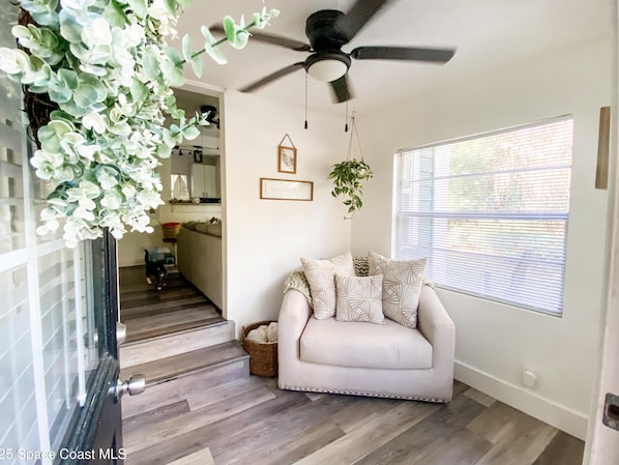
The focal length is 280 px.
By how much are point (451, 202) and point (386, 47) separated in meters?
1.45

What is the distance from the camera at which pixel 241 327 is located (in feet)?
8.58

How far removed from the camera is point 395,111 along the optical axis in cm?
278

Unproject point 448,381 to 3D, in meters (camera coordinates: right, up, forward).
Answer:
(0.98, -1.05, 2.00)

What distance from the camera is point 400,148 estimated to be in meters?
2.77

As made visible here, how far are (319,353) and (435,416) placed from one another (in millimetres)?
870

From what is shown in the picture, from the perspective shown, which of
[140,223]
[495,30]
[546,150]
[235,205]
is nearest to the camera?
[140,223]

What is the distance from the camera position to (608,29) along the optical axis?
1592 mm

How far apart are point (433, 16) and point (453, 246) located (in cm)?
171

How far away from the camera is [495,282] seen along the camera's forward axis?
7.17 ft

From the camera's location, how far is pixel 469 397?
2155 millimetres

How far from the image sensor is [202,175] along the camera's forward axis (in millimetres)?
5871

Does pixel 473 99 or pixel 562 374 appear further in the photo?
pixel 473 99

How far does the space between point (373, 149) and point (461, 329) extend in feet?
6.36

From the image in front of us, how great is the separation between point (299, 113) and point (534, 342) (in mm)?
2744

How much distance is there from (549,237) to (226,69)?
2.57 metres

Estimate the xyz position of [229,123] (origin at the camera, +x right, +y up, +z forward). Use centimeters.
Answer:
(-73, 99, 246)

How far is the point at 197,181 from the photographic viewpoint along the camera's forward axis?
228 inches

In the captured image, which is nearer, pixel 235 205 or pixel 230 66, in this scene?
pixel 230 66

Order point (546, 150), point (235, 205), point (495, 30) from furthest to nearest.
point (235, 205) → point (546, 150) → point (495, 30)

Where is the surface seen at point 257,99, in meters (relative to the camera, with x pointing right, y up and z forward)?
(-0.50, 1.26, 2.58)

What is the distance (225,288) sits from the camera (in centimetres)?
258
